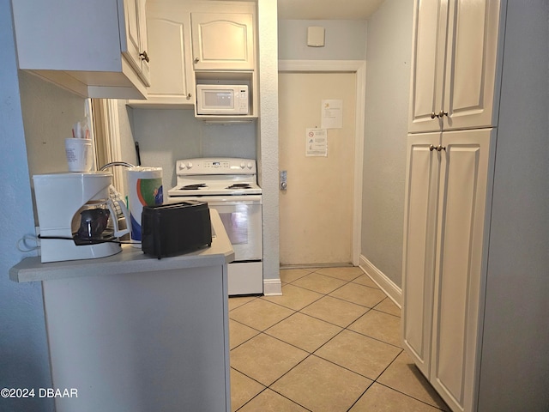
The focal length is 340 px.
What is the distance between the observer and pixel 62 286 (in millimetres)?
1017

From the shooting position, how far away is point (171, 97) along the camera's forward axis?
288cm

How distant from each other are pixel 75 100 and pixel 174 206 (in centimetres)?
78

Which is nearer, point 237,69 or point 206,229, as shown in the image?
point 206,229

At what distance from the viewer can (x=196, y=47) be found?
9.25 feet

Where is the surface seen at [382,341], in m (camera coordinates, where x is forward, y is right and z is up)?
(2.23, 0.70, -0.88)

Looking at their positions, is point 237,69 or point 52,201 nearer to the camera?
point 52,201

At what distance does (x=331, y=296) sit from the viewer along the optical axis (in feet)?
9.59

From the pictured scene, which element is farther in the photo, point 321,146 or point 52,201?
point 321,146

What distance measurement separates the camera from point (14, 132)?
0.96m

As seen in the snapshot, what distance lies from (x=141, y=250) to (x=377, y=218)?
248 centimetres

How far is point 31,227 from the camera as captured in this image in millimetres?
1013

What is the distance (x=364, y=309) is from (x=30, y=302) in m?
2.26

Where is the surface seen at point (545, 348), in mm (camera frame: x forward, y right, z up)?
(1363, 1079, -568)

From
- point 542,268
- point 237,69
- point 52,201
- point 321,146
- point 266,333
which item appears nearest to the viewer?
point 52,201

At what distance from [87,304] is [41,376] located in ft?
0.86

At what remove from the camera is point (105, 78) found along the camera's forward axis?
4.14 feet

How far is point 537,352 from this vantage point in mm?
1367

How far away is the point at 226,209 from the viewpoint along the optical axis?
2.80m

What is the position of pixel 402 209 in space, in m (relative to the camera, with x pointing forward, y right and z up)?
(2.67, 1.00, -0.02)

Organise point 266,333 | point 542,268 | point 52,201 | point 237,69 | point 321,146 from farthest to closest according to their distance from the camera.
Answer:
point 321,146 → point 237,69 → point 266,333 → point 542,268 → point 52,201

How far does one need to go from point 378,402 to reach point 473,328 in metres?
0.66

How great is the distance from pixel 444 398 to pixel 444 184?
98 centimetres
